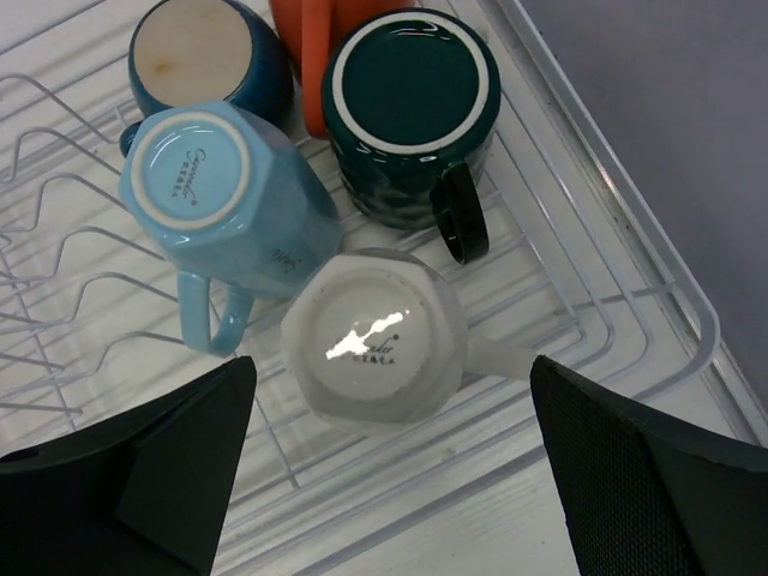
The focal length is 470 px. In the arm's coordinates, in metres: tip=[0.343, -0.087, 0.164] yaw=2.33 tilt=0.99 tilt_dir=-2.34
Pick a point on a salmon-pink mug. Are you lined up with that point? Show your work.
Salmon-pink mug: at (313, 27)
Going straight down, the gripper lands at: (393, 351)
Error right in the picture ≈ -0.038 m
Error up in the picture ≈ 0.148 m
Picture right, in the arm's axes = (cos(yaw), sin(yaw)) = (cos(2.33), sin(2.33)) = (-0.688, 0.725)
Picture up, in the arm's axes = (-sin(yaw), cos(yaw)) = (-0.725, -0.688)
Move = error right × picture right + error up × picture up = -0.038 × (-0.688, 0.725) + 0.148 × (-0.725, -0.688) = (-0.081, -0.129) m
New position = tip + move = (0.343, -0.087) + (-0.081, -0.129) = (0.262, -0.216) m
Length of the move = √((-0.081)² + (-0.129)²) = 0.152 m
Lined up (within 0.02 m)? 0.152 ≥ 0.02, so no
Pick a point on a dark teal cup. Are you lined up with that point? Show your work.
Dark teal cup: at (412, 84)
Going straight down, the gripper lands at: (393, 351)
Error right in the picture ≈ 0.007 m
Error up in the picture ≈ 0.118 m
Picture right, in the arm's axes = (cos(yaw), sin(yaw)) = (cos(2.33), sin(2.33)) = (-0.688, 0.725)
Picture up, in the arm's axes = (-sin(yaw), cos(yaw)) = (-0.725, -0.688)
Move = error right × picture right + error up × picture up = 0.007 × (-0.688, 0.725) + 0.118 × (-0.725, -0.688) = (-0.090, -0.076) m
New position = tip + move = (0.343, -0.087) + (-0.090, -0.076) = (0.253, -0.163) m
Length of the move = √((-0.090)² + (-0.076)²) = 0.118 m
Lined up (within 0.02 m)? 0.118 ≥ 0.02, so no
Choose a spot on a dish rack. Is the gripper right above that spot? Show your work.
Dish rack: at (582, 281)
Going straight down, the gripper lands at: (393, 351)
Error right in the picture ≈ 0.111 m
Error up in the picture ≈ 0.043 m
Picture right, in the arm's axes = (cos(yaw), sin(yaw)) = (cos(2.33), sin(2.33)) = (-0.688, 0.725)
Picture up, in the arm's axes = (-sin(yaw), cos(yaw)) = (-0.725, -0.688)
Move = error right × picture right + error up × picture up = 0.111 × (-0.688, 0.725) + 0.043 × (-0.725, -0.688) = (-0.108, 0.051) m
New position = tip + move = (0.343, -0.087) + (-0.108, 0.051) = (0.235, -0.036) m
Length of the move = √((-0.108)² + 0.051²) = 0.119 m
Lined up (within 0.02 m)? 0.119 ≥ 0.02, so no
